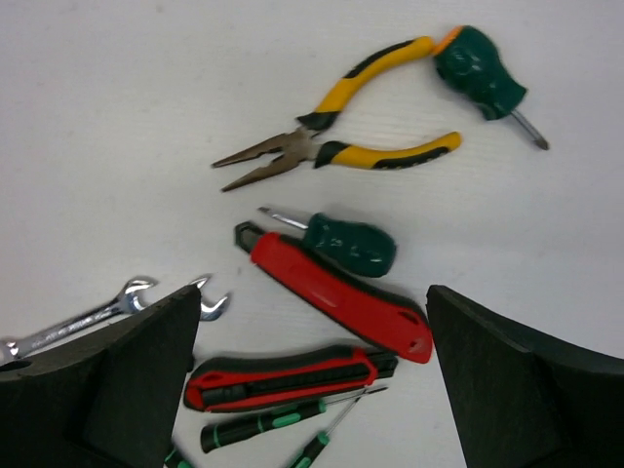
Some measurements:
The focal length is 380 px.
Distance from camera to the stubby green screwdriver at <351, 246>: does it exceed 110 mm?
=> yes
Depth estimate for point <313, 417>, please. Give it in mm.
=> 293 mm
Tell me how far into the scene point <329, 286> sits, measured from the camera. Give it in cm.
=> 25.7 cm
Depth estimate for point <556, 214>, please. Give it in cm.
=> 26.1 cm
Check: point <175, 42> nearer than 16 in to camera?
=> yes
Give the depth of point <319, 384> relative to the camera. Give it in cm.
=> 27.2 cm
